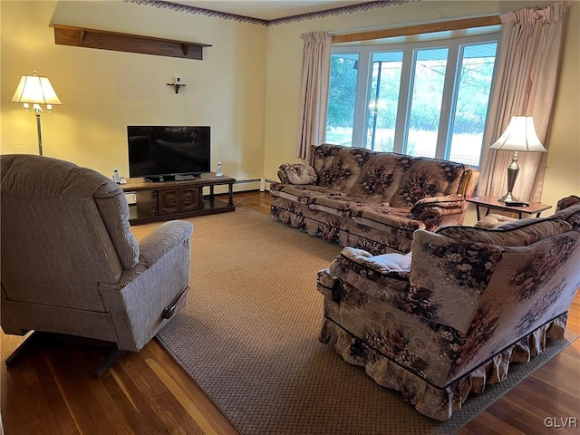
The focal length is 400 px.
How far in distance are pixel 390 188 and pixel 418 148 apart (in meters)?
0.87

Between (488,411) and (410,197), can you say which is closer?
(488,411)

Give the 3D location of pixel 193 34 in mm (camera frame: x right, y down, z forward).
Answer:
(-1260, -2383, 5285)

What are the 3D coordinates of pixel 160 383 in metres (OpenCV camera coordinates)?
(-0.65, 0.84, 2.05)

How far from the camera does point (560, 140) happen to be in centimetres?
351

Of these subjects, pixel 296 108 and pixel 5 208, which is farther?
pixel 296 108

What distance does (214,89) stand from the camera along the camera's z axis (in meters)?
5.64

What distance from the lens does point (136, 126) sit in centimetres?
455

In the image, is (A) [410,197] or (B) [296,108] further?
(B) [296,108]

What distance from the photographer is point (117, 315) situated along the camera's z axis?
198 centimetres

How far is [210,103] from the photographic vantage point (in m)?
5.66

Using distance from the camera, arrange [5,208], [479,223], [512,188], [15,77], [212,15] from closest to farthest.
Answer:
[5,208], [479,223], [512,188], [15,77], [212,15]

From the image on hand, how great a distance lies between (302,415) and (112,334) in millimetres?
1027

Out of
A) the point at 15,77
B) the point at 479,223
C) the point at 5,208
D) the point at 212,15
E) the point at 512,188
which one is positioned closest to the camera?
the point at 5,208

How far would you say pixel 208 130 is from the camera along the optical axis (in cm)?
505

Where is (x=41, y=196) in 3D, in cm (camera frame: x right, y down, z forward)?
(-105, -9, 171)

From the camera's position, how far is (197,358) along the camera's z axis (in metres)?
2.25

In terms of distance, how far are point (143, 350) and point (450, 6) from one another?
13.7 ft

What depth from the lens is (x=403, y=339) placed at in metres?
1.92

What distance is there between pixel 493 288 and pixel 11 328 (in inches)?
92.0

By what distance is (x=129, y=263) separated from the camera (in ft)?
6.34

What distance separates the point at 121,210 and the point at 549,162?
357 cm

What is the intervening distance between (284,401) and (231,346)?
21.1 inches
